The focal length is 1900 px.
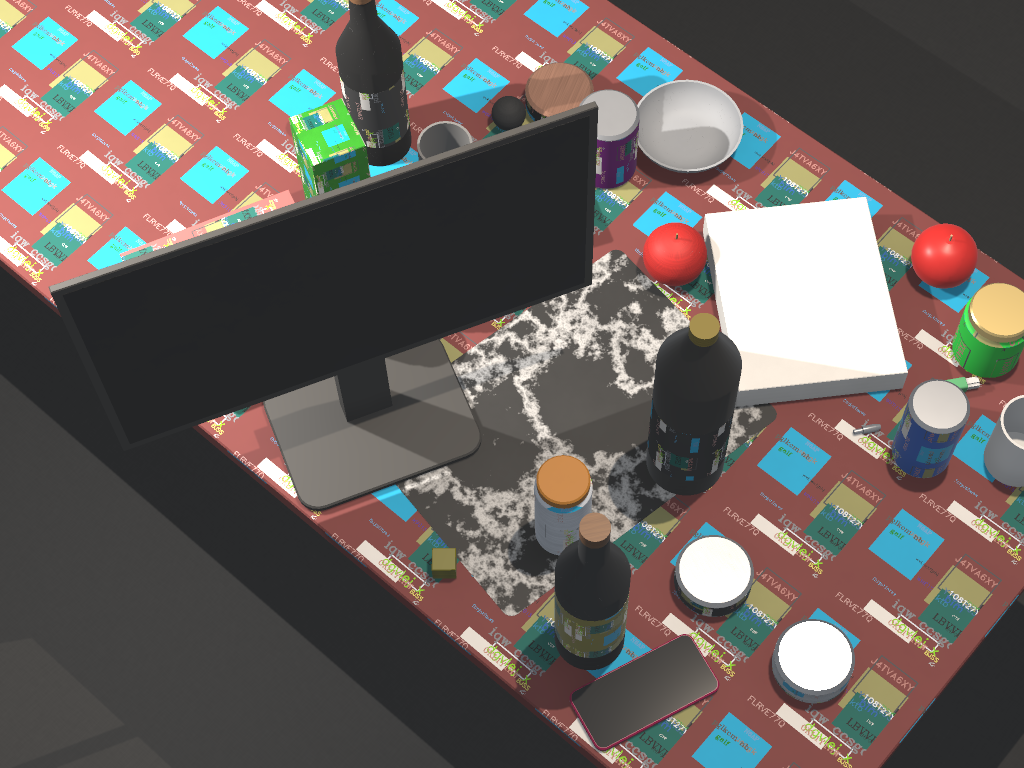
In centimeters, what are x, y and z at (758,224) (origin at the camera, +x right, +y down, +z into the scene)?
(29.2, -18.9, 225.0)

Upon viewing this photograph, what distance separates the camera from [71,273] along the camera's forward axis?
89.91 inches

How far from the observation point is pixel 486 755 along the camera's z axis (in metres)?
2.755

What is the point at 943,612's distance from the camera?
2065 mm

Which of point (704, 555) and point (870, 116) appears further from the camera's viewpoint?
point (870, 116)

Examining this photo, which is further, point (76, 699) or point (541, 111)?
point (76, 699)

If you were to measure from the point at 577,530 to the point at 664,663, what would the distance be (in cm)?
17.0

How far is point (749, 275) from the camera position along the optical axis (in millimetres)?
2217

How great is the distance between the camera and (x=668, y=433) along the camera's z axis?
2.015m

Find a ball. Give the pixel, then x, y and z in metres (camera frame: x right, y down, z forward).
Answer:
(508, 113), at (-0.004, -0.332, 2.333)

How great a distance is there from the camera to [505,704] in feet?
9.154

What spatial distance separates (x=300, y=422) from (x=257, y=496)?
804mm

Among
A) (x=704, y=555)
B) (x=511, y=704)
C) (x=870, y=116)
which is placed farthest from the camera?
(x=870, y=116)

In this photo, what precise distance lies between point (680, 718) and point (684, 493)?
259 millimetres

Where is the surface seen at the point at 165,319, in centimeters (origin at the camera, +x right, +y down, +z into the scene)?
(-33.3, -6.2, 182.7)

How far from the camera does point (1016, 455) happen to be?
6.790ft

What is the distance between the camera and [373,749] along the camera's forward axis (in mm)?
2763

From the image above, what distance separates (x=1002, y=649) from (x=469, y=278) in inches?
48.88
